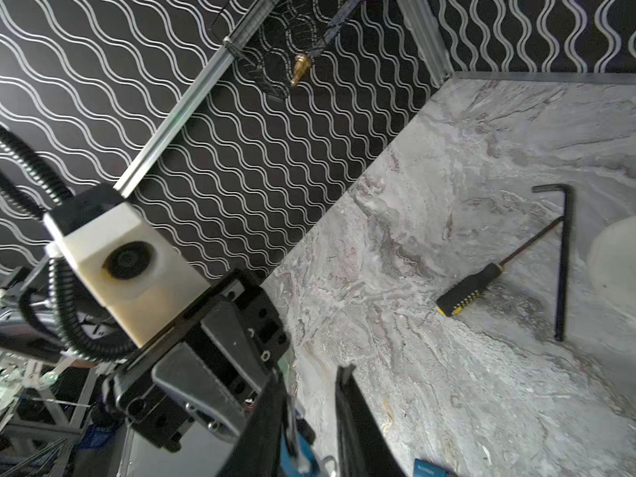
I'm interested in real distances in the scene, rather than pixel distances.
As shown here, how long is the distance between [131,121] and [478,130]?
2.215 ft

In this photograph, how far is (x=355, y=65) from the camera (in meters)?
0.63

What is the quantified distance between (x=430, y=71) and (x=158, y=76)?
64.3 centimetres

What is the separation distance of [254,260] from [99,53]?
52.6cm

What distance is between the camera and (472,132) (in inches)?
20.59

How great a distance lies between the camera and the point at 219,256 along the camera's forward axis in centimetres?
72.2

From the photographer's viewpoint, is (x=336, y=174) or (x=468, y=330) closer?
(x=468, y=330)

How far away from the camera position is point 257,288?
19.0 cm

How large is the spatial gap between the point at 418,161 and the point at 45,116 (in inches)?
28.33

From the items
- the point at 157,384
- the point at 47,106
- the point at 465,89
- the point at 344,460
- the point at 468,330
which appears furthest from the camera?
the point at 465,89

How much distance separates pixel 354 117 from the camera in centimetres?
68.5

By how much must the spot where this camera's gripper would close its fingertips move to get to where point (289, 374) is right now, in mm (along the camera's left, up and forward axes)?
(52, -195, 421)

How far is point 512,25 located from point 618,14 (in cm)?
15.1

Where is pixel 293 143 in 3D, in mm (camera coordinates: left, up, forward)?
(61, 221, 657)

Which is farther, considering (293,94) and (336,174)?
(336,174)

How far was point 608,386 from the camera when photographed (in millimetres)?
266

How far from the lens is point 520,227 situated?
38.3 cm

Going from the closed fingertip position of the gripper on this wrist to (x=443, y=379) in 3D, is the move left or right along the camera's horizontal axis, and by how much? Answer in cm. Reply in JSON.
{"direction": "right", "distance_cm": 16.5}

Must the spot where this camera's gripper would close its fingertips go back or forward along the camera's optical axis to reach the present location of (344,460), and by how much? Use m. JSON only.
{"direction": "back", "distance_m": 0.021}

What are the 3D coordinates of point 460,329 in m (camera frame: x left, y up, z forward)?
(-0.191, -0.115, 0.368)

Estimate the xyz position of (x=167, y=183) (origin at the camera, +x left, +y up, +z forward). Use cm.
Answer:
(34.1, 11.6, 59.0)

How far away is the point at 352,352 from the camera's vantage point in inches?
17.87

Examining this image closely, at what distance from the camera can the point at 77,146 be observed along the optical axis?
0.50 metres

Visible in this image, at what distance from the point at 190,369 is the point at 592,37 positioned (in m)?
0.67

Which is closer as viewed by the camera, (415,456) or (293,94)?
(415,456)

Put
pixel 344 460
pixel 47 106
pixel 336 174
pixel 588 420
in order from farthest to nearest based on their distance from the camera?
pixel 336 174
pixel 47 106
pixel 588 420
pixel 344 460

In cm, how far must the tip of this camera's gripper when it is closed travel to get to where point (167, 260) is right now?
9.6
